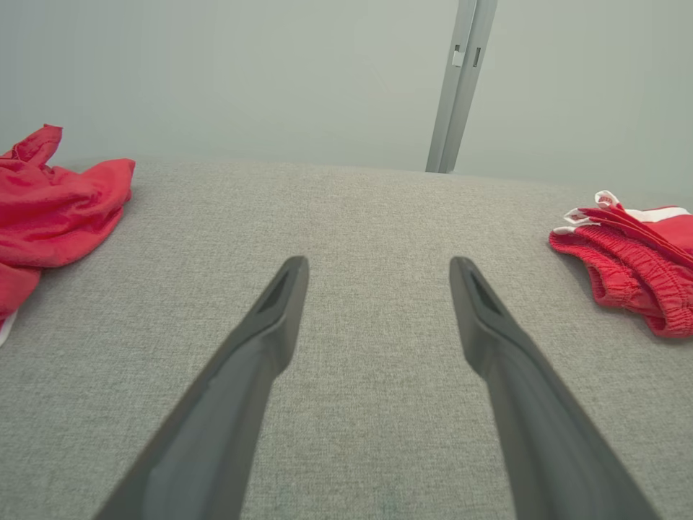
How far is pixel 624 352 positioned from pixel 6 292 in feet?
1.228

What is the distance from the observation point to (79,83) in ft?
1.993

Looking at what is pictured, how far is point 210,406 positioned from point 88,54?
2.467 feet

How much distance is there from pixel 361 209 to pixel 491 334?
264 mm

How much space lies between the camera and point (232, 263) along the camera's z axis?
26.1cm

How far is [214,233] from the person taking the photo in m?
0.288

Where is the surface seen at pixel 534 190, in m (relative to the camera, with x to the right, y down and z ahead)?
(0.225, -0.083, 0.407)

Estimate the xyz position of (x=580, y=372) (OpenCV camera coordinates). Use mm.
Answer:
(144, 69, 209)

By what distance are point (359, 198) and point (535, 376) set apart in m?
0.297

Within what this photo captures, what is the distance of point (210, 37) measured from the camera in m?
0.582

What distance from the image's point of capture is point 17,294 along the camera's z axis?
204 millimetres

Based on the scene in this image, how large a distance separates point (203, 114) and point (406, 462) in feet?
2.208

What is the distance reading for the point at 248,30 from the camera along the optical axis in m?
0.578

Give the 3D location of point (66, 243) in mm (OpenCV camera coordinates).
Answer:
(-195, -12, 251)

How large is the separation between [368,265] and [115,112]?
0.631 meters

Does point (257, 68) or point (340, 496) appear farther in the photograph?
point (257, 68)

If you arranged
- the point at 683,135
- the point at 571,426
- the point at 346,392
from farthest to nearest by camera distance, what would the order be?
the point at 683,135
the point at 346,392
the point at 571,426

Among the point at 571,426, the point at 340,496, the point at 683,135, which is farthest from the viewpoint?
the point at 683,135

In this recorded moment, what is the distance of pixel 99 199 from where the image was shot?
0.287m

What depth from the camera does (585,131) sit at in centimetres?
71.7

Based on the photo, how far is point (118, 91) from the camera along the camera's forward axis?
0.619 m

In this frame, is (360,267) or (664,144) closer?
(360,267)

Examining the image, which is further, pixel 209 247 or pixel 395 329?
pixel 209 247
